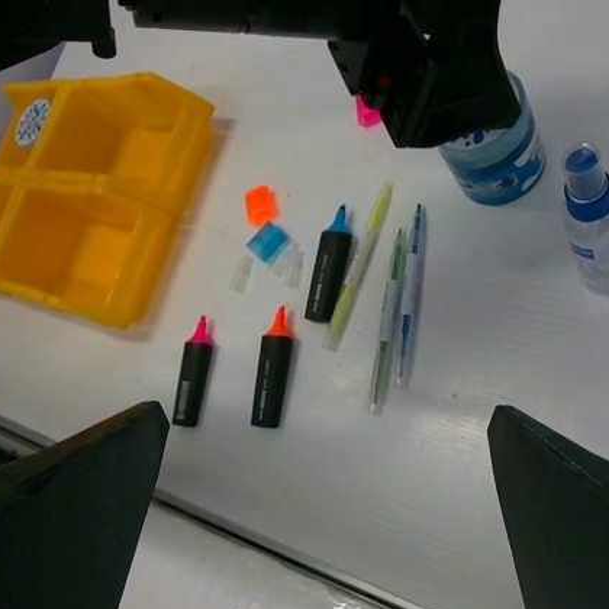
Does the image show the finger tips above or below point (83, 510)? above
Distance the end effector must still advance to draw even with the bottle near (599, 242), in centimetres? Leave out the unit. 15.3
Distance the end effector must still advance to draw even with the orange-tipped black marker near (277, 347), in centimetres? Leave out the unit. 20.8
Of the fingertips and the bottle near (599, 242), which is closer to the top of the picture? the bottle near (599, 242)
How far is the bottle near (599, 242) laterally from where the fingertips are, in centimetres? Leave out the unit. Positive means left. -13.9
